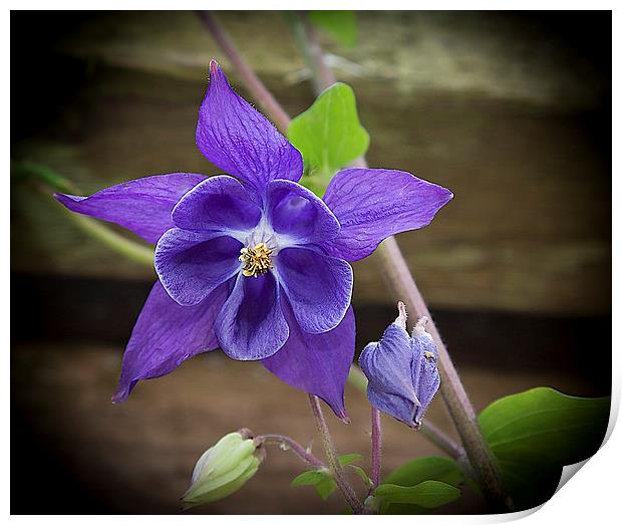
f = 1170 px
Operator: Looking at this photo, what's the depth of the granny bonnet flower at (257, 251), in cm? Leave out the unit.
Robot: 16.0
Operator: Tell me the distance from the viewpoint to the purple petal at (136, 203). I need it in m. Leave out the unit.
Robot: 0.162
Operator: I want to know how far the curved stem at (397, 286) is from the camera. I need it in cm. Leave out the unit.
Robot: 17.7
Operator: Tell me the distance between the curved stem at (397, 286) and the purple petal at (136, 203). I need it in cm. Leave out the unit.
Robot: 4.2
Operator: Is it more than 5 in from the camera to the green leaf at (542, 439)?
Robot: yes
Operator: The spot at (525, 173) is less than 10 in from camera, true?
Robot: yes
